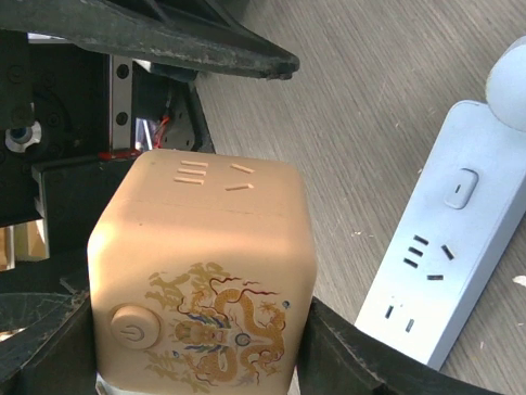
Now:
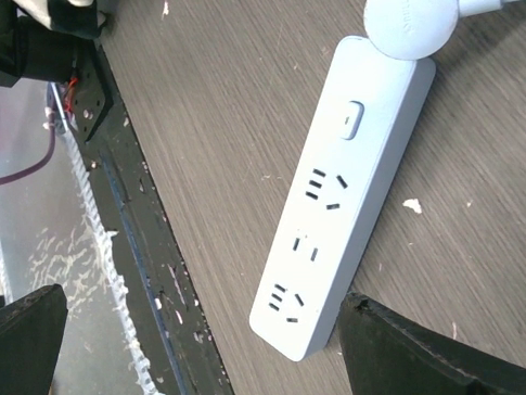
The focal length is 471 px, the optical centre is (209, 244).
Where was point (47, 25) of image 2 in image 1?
[147, 68]
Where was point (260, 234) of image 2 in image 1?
[346, 292]
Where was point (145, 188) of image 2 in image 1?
hidden
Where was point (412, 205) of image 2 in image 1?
[524, 282]
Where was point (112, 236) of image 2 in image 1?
hidden
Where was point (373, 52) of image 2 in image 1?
[493, 121]
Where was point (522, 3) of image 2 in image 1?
out of view
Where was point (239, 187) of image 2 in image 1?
[326, 240]
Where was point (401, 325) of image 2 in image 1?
on the gripper
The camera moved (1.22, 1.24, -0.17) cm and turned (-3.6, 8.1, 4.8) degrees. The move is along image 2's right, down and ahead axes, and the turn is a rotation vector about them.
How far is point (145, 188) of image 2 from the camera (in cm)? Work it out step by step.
Match in image 1: hidden, so can't triangulate
Depth: about 43.8 cm
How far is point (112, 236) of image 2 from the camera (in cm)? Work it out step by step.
Match in image 1: hidden, so can't triangulate
Depth: about 49.0 cm
